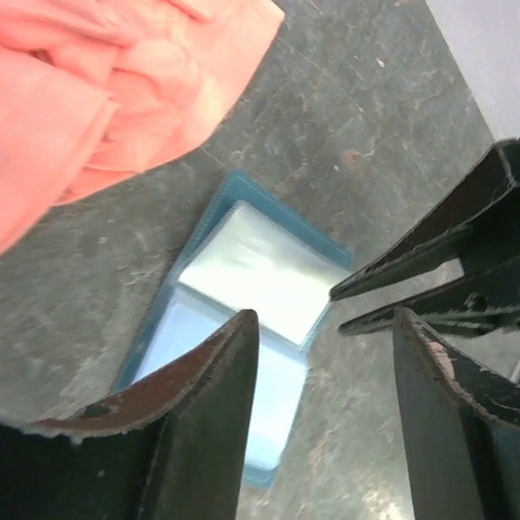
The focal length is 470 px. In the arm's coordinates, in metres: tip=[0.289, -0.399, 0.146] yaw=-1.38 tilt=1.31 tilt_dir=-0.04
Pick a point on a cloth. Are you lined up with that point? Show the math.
Cloth: at (37, 98)
Where the gripper would land if lowered vertically: (160, 364)
Offset right in the image ≈ -0.083 m
Offset up in the image ≈ 0.105 m
Image right, in the arm's axes = (cos(yaw), sin(yaw)) = (cos(-1.38), sin(-1.38)) = (0.190, -0.982)
Image up, in the arm's axes = (-sin(yaw), cos(yaw)) = (0.982, 0.190)
Move = offset right · image right + offset up · image up = -0.083 · (0.190, -0.982) + 0.105 · (0.982, 0.190) = (0.087, 0.101) m
Goal = tip + move = (0.289, -0.399) + (0.087, 0.101) = (0.376, -0.298) m
Distance to move = √(0.087² + 0.101²) = 0.133 m
Lined up (within 0.02 m)? 0.133 ≥ 0.02, so no
